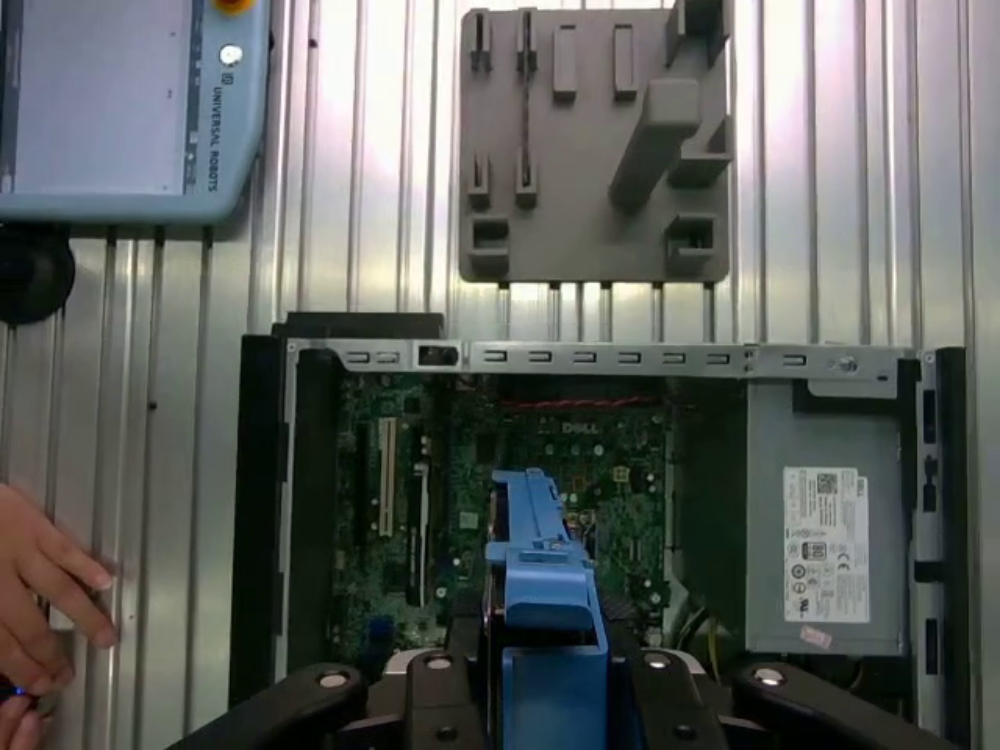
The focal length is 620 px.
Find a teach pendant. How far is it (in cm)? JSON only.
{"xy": [127, 110], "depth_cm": 46.9}
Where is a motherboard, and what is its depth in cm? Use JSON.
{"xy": [471, 500], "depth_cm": 46.0}
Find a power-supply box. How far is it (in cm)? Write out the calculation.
Location: (821, 533)
Edge pixels: (790, 652), (793, 384)
Size in pixels = √((793 − 790)² + (652 − 384)²) = 268 px
Real size ≈ 13.6 cm
Distance from the camera = focal length × real size / size in pixels = 620 × 13.6 / 268 = 31.5 cm
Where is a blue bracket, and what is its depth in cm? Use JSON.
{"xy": [539, 571], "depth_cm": 13.6}
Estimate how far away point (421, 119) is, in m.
0.49
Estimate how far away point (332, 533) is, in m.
0.45
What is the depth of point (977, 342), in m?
0.47
